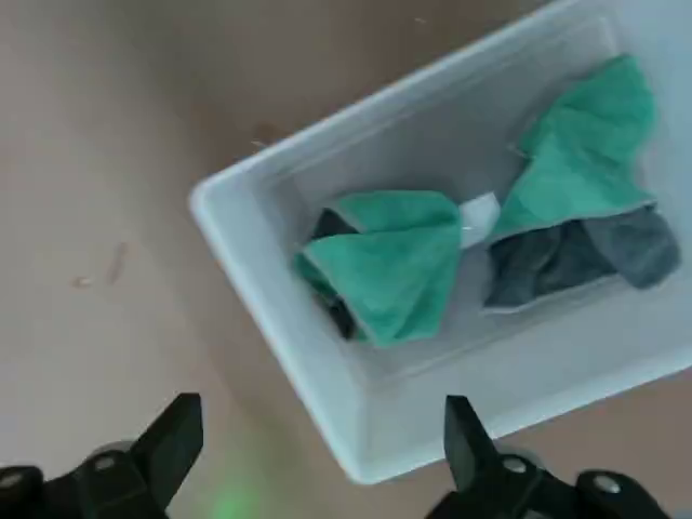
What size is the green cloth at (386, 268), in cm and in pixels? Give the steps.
Real size ≈ 13.1 cm
Edges: (295, 266), (455, 271)
Size in pixels = √((455 - 295)² + (271 - 266)²) = 160 px
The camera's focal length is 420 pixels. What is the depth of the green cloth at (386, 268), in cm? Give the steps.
Depth = focal length × real size / size in pixels = 420 × 13.1 / 160 = 34.4 cm
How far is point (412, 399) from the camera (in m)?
0.37
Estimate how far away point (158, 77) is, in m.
0.32
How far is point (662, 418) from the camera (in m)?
0.41
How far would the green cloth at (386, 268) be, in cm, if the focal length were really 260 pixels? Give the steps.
Depth = focal length × real size / size in pixels = 260 × 13.1 / 160 = 21.3 cm
